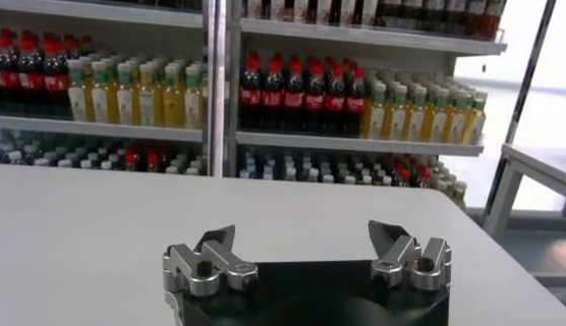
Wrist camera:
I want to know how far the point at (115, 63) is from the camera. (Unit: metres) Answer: 1.134 metres.
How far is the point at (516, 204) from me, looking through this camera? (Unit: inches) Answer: 82.1 inches.
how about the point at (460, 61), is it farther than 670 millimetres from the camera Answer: Yes.
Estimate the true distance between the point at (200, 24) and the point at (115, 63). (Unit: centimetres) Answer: 33.2 centimetres.
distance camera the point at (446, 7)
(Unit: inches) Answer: 42.3 inches.
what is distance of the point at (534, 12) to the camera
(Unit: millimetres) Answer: 1496 millimetres.
